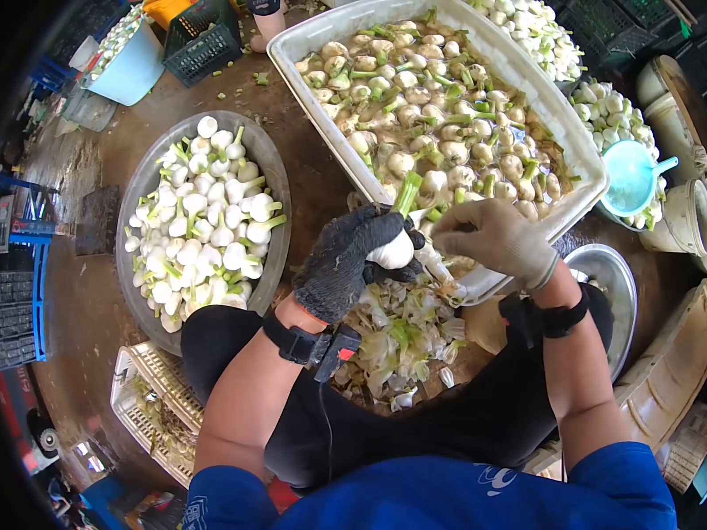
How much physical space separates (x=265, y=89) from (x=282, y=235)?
637 mm

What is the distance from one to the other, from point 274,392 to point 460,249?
0.254m

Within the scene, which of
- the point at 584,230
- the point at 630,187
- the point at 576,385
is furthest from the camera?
the point at 584,230

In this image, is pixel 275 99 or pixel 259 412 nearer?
pixel 259 412

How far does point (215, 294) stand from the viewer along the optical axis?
59.0 cm

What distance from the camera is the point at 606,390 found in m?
0.177

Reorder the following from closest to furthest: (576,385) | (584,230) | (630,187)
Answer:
(576,385) → (630,187) → (584,230)

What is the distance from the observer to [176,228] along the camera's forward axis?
544 millimetres

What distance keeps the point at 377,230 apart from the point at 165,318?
712 millimetres

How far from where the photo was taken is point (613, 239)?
69.6 cm

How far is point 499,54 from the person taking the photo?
0.444 meters

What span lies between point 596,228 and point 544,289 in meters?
0.888

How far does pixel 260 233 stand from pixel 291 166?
29.3 cm

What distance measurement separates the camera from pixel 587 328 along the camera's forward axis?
0.657 ft

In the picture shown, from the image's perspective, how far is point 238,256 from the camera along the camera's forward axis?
0.570 m

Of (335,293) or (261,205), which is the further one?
(261,205)

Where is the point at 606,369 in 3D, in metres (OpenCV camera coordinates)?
(0.280, 0.119, 0.186)

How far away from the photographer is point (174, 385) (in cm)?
61.6

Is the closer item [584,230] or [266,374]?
[266,374]

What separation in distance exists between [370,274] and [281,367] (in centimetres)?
13.8

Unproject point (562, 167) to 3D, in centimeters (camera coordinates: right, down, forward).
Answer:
(48.1, -24.1, 46.6)

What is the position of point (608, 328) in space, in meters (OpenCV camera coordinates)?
(0.343, 0.086, 0.238)

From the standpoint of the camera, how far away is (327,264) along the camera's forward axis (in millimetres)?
238
